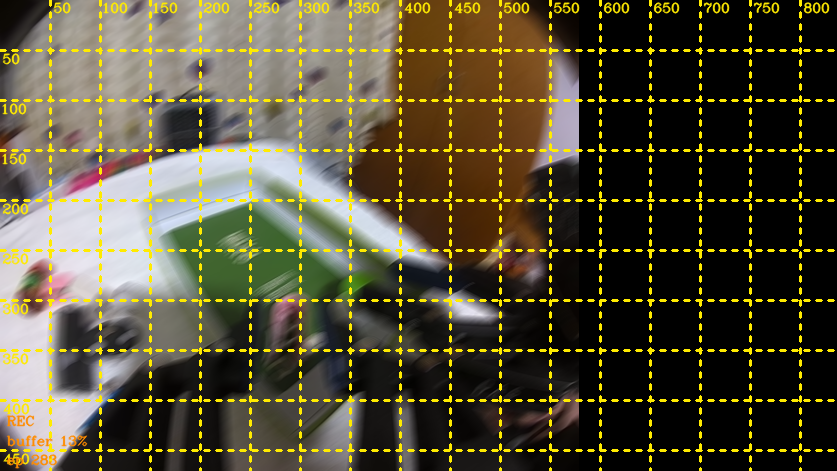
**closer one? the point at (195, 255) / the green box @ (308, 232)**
point at (195, 255)

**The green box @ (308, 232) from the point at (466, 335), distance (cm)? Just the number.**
18.5

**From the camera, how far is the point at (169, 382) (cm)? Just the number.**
6.1

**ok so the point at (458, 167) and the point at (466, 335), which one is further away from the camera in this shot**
point at (458, 167)

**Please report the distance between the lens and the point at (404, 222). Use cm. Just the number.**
89.1

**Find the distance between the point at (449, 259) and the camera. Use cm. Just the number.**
73.9

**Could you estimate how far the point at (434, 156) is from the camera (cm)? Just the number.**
66.4

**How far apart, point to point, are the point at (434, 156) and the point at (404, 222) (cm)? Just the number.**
32.9

